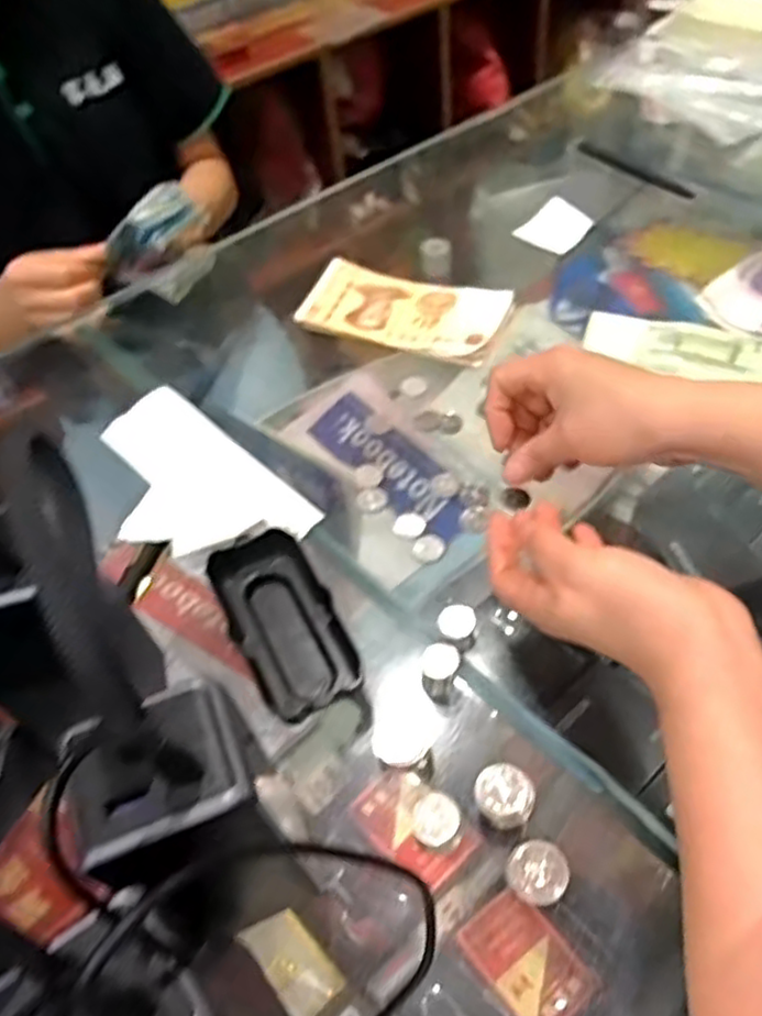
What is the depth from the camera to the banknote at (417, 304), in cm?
54.7
